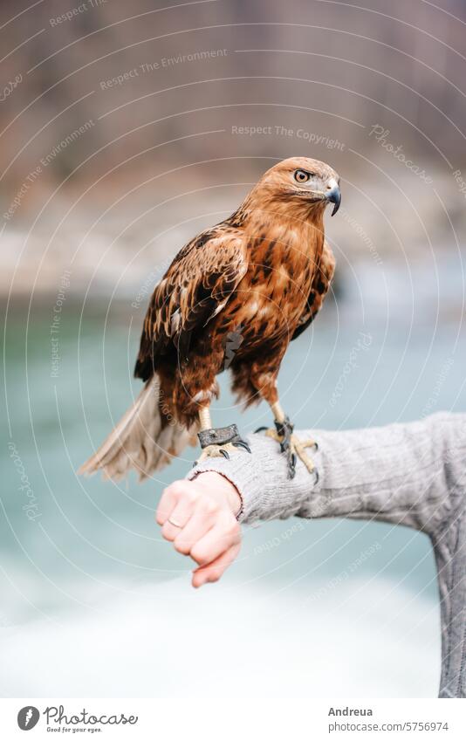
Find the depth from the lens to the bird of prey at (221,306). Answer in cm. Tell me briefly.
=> Roughly 102.9 cm from the viewpoint.
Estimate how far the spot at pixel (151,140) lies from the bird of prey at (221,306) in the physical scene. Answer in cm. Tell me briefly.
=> It's about 22.1 cm.
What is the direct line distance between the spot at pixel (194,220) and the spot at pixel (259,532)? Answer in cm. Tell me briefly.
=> 35.1 cm or so.
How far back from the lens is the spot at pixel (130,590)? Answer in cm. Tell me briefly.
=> I'd estimate 113.7 cm.
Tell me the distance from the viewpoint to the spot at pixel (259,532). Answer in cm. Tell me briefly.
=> Its depth is about 114.5 cm.
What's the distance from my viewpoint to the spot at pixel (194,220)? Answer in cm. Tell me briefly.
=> Close to 111.9 cm.
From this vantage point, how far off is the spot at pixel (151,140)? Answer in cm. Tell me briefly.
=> It's about 111.9 cm away.
